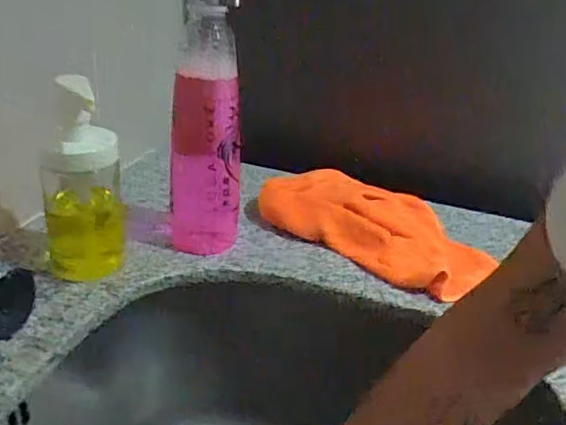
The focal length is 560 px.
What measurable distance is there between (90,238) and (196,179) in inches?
4.07

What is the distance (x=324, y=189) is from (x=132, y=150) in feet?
0.938

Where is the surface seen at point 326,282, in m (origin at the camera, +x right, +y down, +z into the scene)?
(0.038, 0.061, 0.487)

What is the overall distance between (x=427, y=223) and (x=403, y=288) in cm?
12.7

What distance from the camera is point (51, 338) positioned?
0.392 metres

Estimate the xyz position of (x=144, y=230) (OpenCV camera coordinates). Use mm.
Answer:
(-134, 18, 538)

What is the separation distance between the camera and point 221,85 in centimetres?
44.2

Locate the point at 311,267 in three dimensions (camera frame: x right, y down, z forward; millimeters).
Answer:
(26, 49, 503)

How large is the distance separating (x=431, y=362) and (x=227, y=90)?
0.842 ft

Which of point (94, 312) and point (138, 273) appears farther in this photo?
point (138, 273)

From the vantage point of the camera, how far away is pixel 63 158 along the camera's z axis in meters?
0.416

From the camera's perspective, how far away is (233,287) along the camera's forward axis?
49.3cm

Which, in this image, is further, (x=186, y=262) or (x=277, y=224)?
(x=277, y=224)

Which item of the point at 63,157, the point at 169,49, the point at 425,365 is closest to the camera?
the point at 425,365

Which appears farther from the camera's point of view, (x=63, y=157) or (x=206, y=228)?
(x=206, y=228)

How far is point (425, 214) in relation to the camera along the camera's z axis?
61.0 centimetres

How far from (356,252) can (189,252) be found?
0.507 ft

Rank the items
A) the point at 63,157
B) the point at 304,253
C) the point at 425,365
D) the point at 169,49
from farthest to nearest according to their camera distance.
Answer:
the point at 304,253, the point at 169,49, the point at 63,157, the point at 425,365

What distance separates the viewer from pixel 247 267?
496mm

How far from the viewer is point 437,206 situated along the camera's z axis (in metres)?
0.636

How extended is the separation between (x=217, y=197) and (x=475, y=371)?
0.827 ft

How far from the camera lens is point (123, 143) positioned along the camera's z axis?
0.731 meters

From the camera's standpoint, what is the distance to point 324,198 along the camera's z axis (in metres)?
0.563
